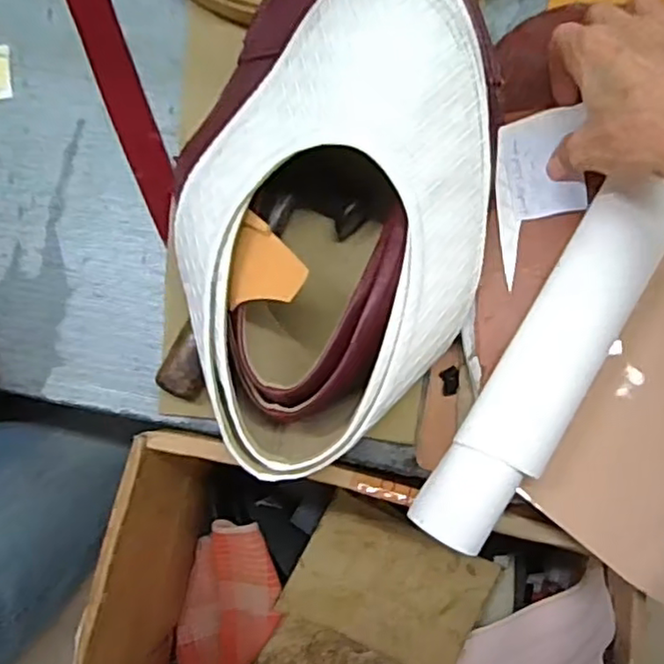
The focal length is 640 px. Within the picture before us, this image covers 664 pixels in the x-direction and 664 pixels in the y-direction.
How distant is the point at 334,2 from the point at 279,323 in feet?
0.568

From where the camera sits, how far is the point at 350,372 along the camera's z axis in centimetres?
36.0

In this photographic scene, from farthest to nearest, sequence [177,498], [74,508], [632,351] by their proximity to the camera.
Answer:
1. [74,508]
2. [177,498]
3. [632,351]

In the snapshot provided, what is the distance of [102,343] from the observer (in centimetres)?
47.3

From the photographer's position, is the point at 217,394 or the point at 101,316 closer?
the point at 217,394

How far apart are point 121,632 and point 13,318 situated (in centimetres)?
23.2

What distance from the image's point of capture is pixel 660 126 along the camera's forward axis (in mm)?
287

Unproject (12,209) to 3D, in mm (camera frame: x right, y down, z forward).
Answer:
(-206, -72, 494)

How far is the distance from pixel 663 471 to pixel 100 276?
15.57 inches

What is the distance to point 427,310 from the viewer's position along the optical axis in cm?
36.5

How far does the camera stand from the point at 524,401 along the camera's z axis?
0.341 meters

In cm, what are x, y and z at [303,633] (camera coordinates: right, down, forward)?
(-2.5, 26.6, 53.3)

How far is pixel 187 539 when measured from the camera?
0.554 m

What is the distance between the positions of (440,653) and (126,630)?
0.262 meters

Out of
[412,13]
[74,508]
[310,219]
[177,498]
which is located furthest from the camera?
[74,508]

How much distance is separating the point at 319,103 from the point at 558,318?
0.168 m

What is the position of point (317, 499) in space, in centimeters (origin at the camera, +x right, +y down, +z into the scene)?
(-1.1, 15.2, 56.0)

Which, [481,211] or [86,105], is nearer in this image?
[481,211]

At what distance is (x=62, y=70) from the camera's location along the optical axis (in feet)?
1.647

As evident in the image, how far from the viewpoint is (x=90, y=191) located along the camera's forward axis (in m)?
0.487

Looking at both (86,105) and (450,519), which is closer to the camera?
(450,519)

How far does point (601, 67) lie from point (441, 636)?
0.453m

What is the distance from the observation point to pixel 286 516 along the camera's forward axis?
57.5cm
